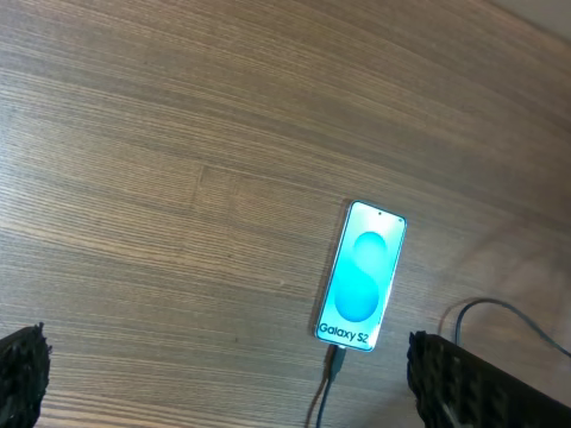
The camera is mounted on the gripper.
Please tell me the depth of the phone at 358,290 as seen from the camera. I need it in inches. Somewhere near 15.5 in.
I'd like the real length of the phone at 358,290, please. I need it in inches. around 5.7 in
